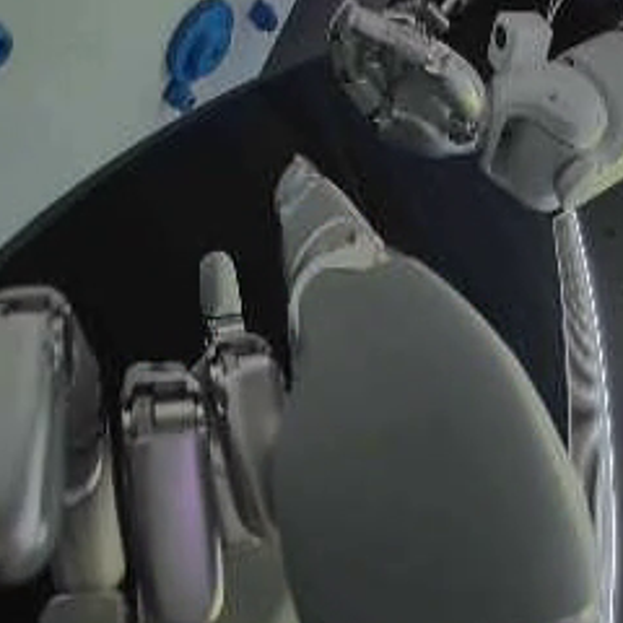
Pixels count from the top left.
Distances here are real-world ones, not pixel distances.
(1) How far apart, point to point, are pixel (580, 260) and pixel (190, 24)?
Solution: approx. 240.6cm
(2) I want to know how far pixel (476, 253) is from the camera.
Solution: approx. 134.2cm
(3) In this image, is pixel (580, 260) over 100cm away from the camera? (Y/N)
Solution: Y
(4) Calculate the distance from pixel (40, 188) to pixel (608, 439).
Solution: approx. 189.5cm
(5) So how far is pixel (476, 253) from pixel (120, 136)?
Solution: approx. 137.4cm
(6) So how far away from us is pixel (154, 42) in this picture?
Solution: approx. 20.1cm
